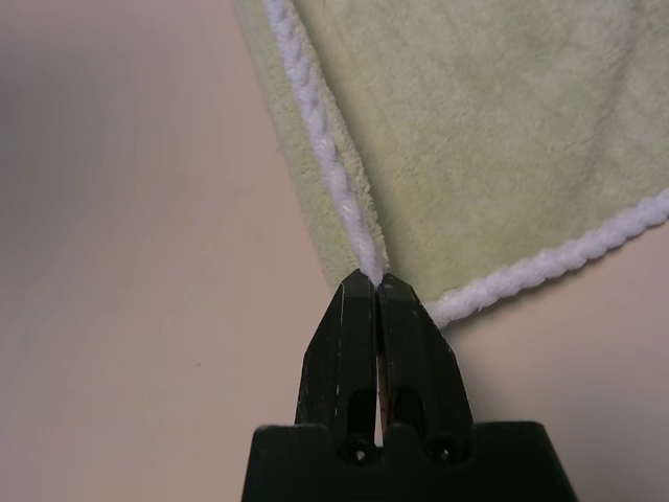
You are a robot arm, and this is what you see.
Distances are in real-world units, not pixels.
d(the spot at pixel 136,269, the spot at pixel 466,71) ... 15 cm
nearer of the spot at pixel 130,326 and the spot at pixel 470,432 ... The spot at pixel 470,432
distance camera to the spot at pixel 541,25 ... 16 cm
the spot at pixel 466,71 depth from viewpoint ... 16 cm
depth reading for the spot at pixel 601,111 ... 15 cm
